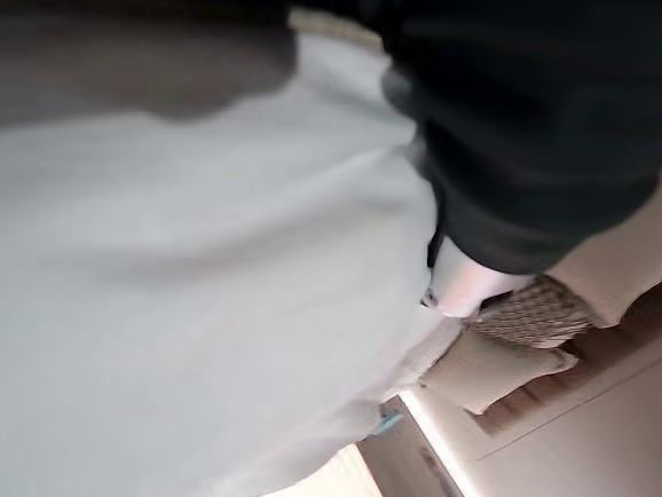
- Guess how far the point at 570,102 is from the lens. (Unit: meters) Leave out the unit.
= 0.093
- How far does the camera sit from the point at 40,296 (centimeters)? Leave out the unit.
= 8.8
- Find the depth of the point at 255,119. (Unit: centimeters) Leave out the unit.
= 10.3
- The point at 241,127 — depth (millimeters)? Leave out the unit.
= 102
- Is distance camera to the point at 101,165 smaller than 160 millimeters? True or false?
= true
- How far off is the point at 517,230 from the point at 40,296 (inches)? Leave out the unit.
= 5.3
